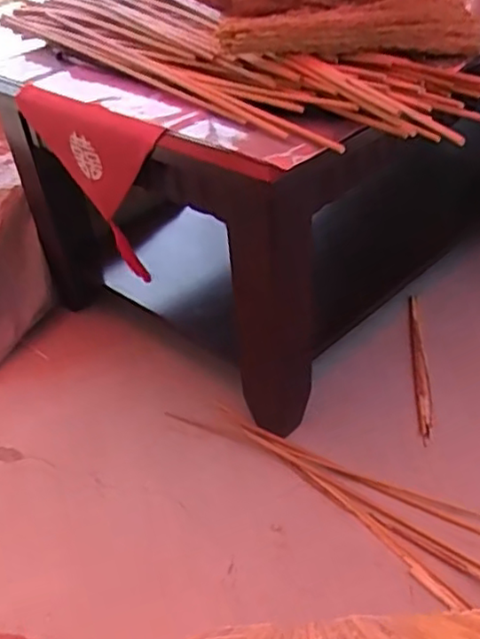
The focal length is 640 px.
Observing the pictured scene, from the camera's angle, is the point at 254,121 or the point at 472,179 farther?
the point at 472,179

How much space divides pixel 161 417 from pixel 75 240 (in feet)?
1.556

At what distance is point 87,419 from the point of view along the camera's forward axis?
45.39 inches

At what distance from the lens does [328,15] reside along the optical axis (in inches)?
34.93

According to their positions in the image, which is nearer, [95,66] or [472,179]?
[95,66]

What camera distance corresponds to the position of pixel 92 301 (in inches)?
56.50

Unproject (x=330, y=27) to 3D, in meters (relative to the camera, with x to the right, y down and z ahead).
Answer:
(0.118, -0.378, 0.888)

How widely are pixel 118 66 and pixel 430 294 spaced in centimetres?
73.1

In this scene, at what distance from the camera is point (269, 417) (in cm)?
107.5

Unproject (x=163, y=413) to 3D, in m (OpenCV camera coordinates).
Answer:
(-0.134, 0.167, 1.114)

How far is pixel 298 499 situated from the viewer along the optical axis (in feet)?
3.147

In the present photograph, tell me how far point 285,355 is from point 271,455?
0.541 ft

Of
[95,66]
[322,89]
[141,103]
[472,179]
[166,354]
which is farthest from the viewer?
[472,179]

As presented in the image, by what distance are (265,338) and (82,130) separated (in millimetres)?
406

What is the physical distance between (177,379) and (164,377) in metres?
0.027

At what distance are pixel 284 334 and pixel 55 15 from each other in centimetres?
71.3

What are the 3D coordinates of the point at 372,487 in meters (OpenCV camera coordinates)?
(0.207, 0.264, 0.982)

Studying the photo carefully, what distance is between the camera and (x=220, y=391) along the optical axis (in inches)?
44.60

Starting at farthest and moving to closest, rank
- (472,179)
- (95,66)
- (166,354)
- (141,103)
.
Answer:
(472,179) > (166,354) > (95,66) > (141,103)

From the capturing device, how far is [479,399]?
3.556ft

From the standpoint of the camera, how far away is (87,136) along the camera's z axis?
94.3 cm

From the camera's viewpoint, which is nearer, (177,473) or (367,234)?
(177,473)

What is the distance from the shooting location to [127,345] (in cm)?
123.7
